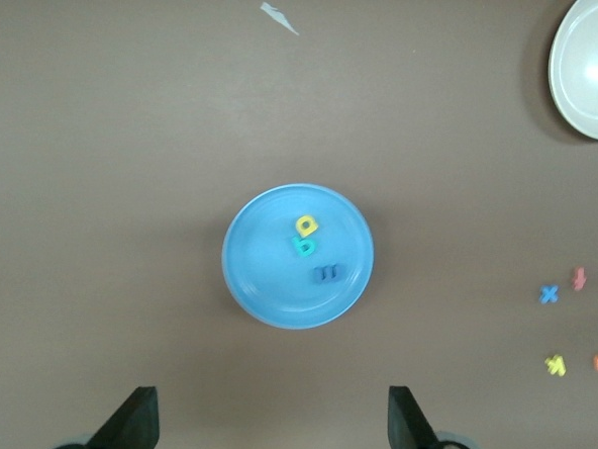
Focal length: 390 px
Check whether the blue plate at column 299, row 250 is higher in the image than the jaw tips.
Yes.
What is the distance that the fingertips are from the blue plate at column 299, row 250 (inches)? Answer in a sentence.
The distance from the fingertips to the blue plate at column 299, row 250 is 14.4 inches.
